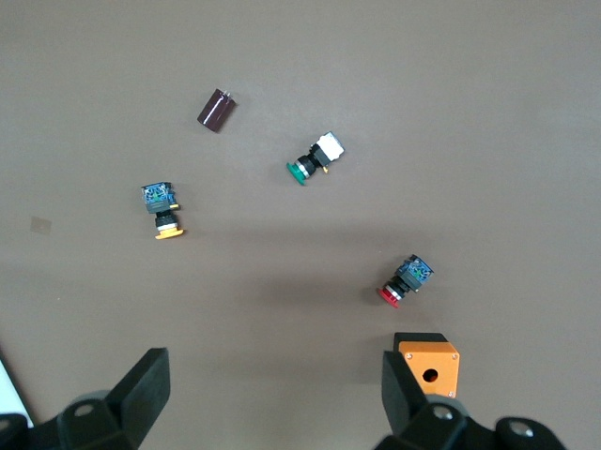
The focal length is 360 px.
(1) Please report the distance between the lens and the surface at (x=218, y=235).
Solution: 54.3 cm
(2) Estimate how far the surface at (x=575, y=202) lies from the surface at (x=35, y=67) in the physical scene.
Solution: 79.8 cm
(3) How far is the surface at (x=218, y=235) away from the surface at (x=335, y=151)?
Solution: 21.2 cm
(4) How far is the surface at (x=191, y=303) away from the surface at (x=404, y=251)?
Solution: 33.4 cm
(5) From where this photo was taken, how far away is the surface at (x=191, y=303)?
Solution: 56.0 cm
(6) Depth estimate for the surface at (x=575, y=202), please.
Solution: 52.7 cm
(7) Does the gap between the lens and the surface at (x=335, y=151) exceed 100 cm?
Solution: No
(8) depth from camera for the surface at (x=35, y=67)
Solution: 50.6 cm
